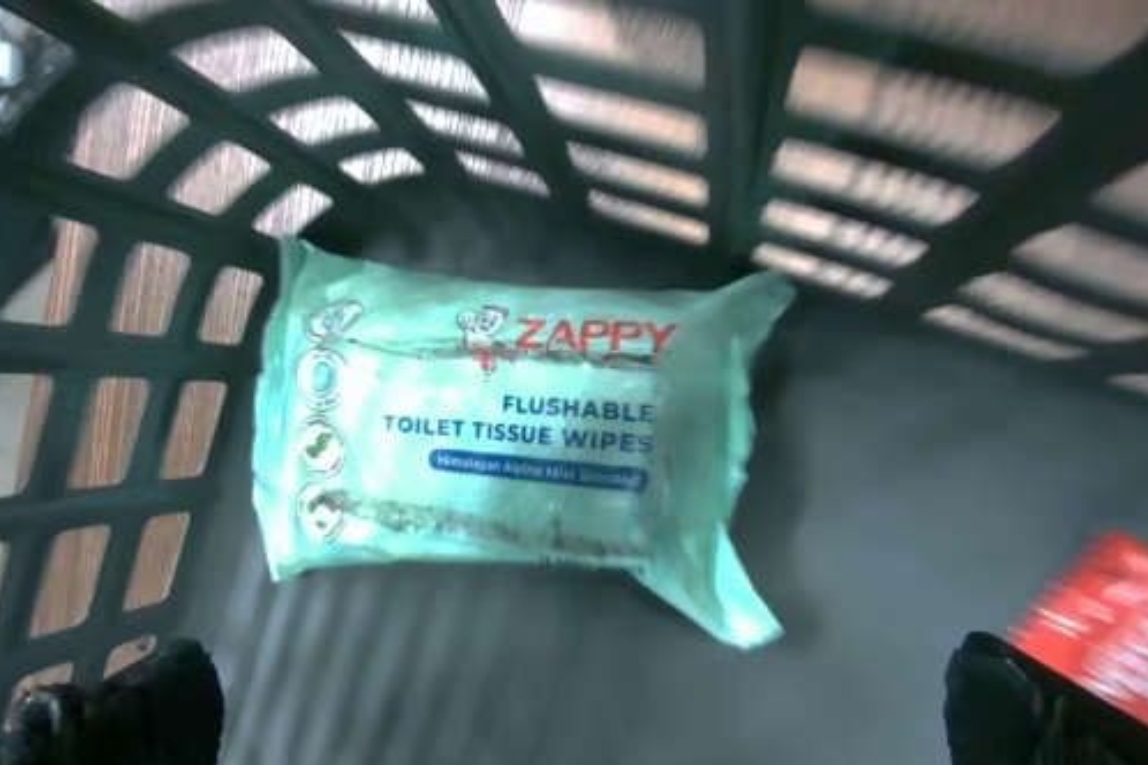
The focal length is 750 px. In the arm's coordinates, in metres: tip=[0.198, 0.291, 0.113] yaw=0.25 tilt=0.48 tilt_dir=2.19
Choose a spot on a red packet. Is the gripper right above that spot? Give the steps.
Red packet: pixel (1123, 630)
Spot straight below the gripper: (631, 581)
Offset right in the image ≈ 0.102 m
Offset up in the image ≈ -0.010 m
Image right, in the arm's axes = (cos(yaw), sin(yaw)) = (cos(0.25), sin(0.25)) = (0.969, 0.247)
Image up, in the arm's axes = (-sin(yaw), cos(yaw)) = (-0.247, 0.969)
Move = offset right * image right + offset up * image up = 0.102 * (0.969, 0.247) + (-0.010) * (-0.247, 0.969) = (0.101, 0.016) m
New position = tip + move = (0.198, 0.291) + (0.101, 0.016) = (0.299, 0.307) m
Distance to move = sqrt(0.101^2 + 0.016^2) = 0.102 m
Lined up (within 0.02 m)? 0.102 >= 0.02, so no
